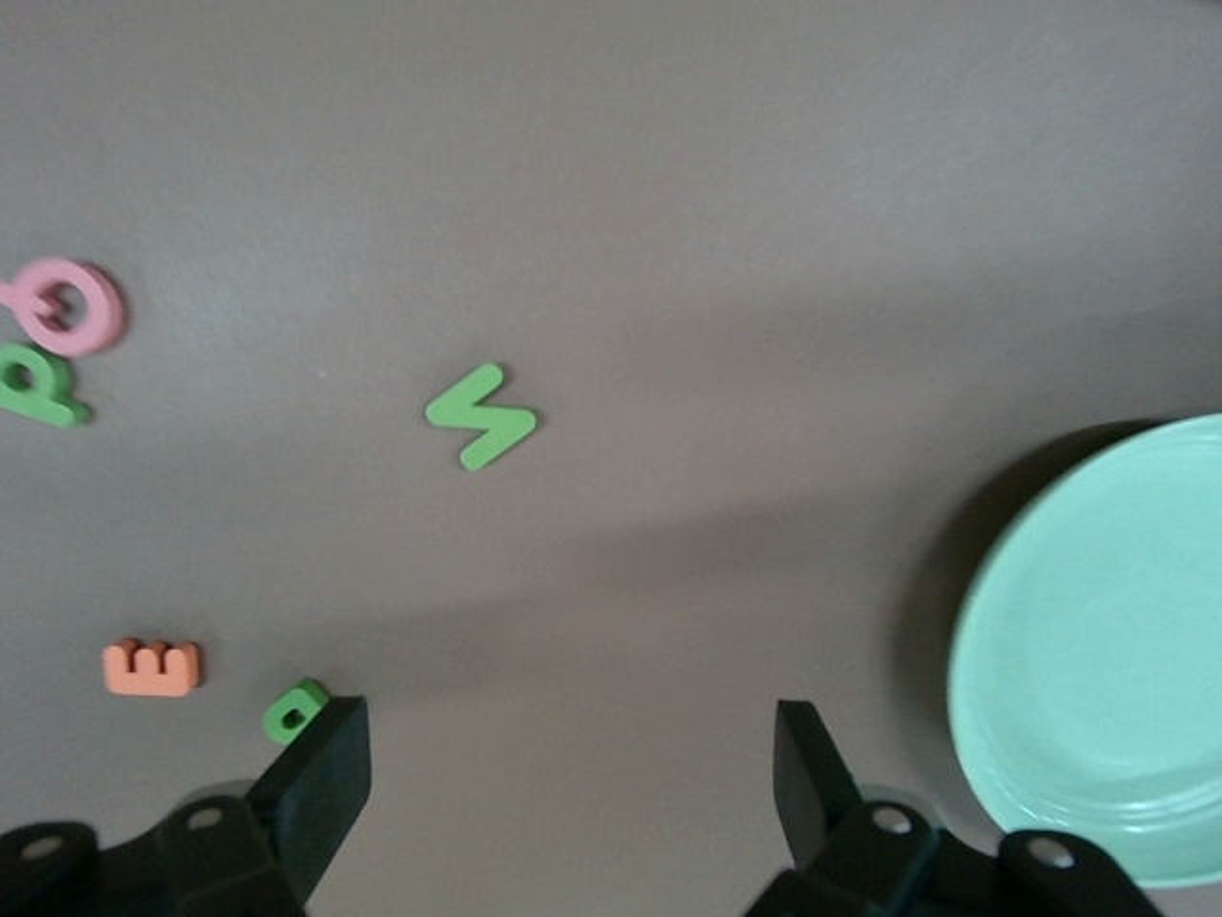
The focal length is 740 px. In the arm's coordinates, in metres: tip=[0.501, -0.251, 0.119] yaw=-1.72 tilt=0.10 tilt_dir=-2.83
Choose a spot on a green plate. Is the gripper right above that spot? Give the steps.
Green plate: pixel (1108, 648)
Going straight down, the gripper lands at: (575, 565)
Offset right in the image: about 0.221 m
Offset up in the image: about -0.044 m
Image right, in the arm's axes = (cos(yaw), sin(yaw)) = (cos(-1.72), sin(-1.72)) = (-0.149, -0.989)
Image up, in the arm's axes = (-sin(yaw), cos(yaw)) = (0.989, -0.149)
Move = offset right * image right + offset up * image up = 0.221 * (-0.149, -0.989) + (-0.044) * (0.989, -0.149) = (-0.076, -0.212) m
New position = tip + move = (0.501, -0.251) + (-0.076, -0.212) = (0.425, -0.463) m
Distance to move = sqrt((-0.076)^2 + (-0.212)^2) = 0.225 m
Lined up (within 0.02 m)? 0.225 >= 0.02, so no
